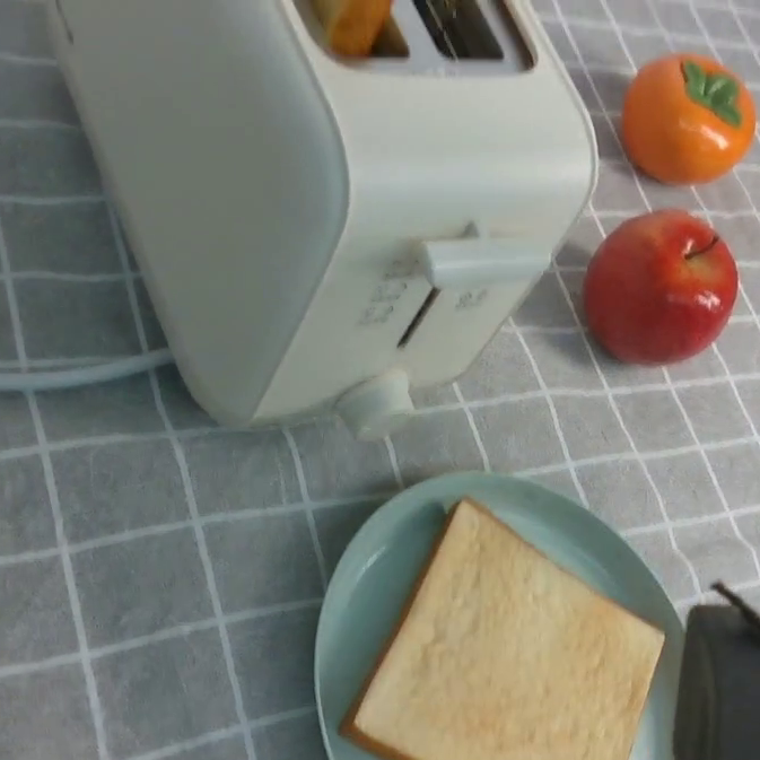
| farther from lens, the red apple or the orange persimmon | the orange persimmon |
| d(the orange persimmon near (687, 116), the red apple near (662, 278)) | 15 cm |
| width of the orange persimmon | 8 cm |
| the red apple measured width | 8 cm |
